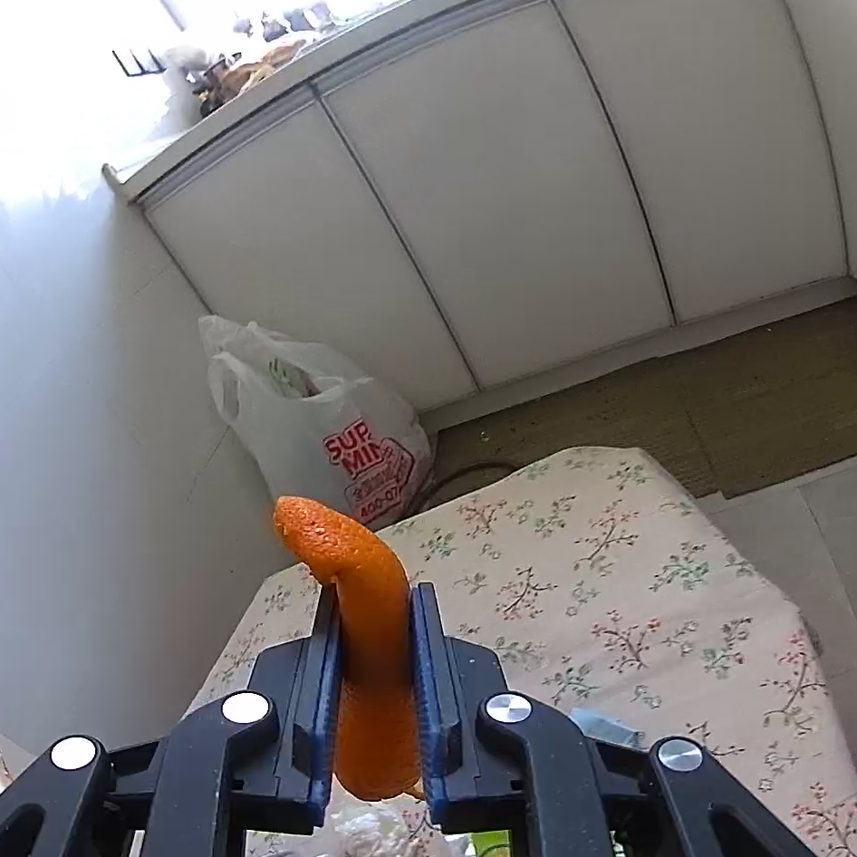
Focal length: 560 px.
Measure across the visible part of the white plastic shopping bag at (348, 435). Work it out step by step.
Physical span ≈ 42.7 cm
Endpoints: (212, 392), (430, 462)
Span in the image = √((430 - 212)² + (462 - 392)²) = 229 px
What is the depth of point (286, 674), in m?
0.088
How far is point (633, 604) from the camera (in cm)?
40.1
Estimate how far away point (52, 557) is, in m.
0.623
